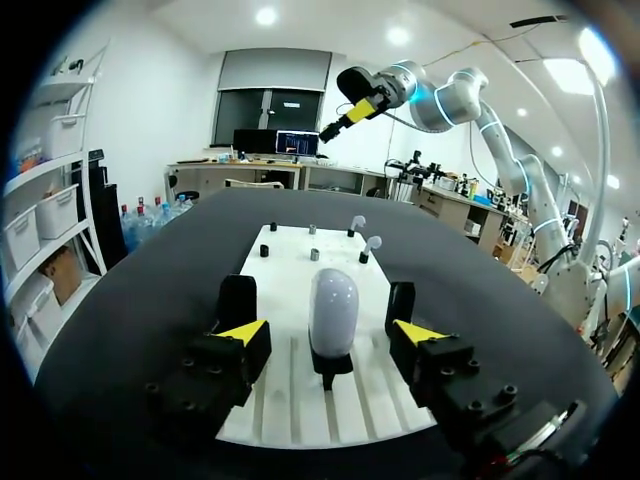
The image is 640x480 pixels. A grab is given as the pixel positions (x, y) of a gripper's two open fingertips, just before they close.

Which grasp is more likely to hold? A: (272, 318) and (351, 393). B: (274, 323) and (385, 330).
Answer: B

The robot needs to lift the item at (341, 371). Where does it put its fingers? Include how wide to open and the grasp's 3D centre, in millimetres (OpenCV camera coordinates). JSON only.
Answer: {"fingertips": [[290, 329], [370, 329]], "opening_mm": 46, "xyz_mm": [1, 49, 113]}

